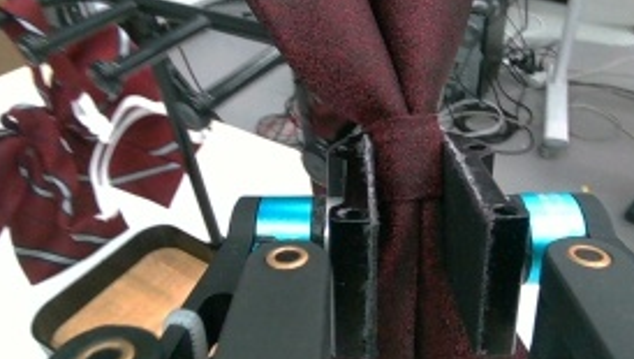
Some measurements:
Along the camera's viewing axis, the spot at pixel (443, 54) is 10.2cm out.
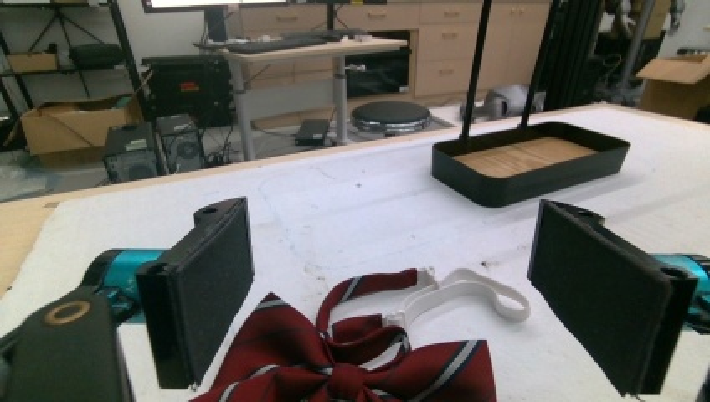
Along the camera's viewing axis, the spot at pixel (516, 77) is 322.1cm out.
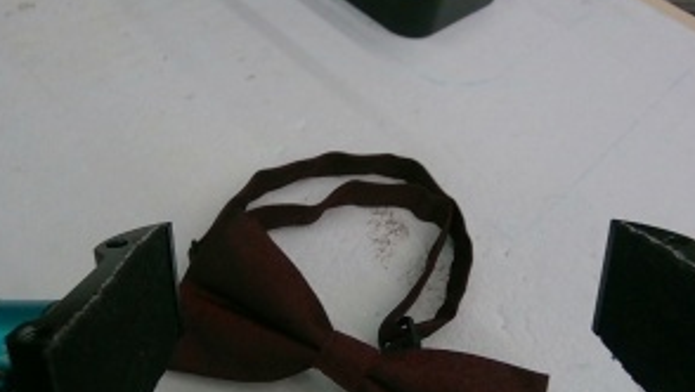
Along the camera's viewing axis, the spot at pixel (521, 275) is 21.2cm out.
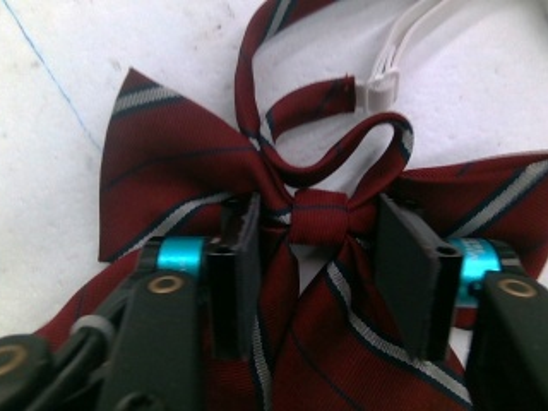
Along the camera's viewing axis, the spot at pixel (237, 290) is 7.0cm out.
